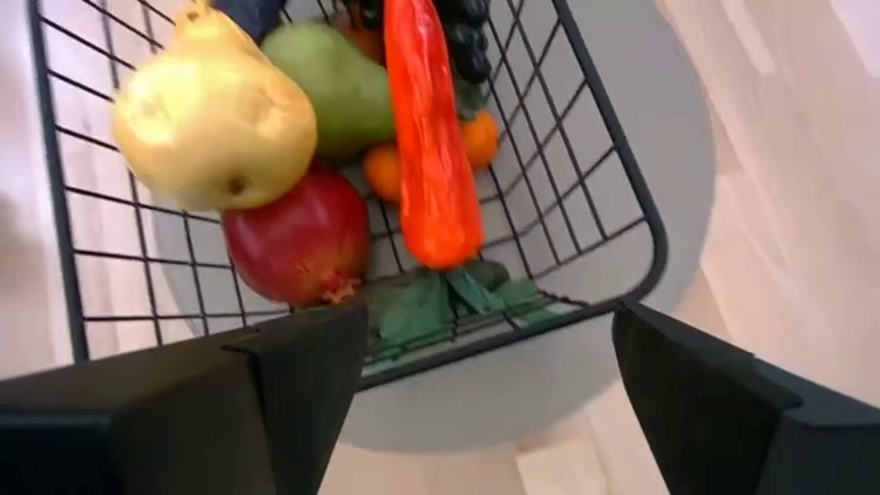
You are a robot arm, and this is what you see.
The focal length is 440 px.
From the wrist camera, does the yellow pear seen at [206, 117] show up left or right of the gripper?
left
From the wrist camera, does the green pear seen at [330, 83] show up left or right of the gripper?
left
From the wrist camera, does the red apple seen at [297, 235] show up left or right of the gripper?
left
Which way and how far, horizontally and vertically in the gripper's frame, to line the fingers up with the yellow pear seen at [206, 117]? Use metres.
0.100 m to the left, 0.043 m up
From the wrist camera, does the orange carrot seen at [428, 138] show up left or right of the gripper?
left
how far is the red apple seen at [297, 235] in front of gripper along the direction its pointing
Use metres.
0.122 m
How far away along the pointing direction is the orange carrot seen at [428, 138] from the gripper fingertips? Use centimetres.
12.7 cm
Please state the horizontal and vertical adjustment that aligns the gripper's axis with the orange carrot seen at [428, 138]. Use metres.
0.016 m to the left, 0.030 m up
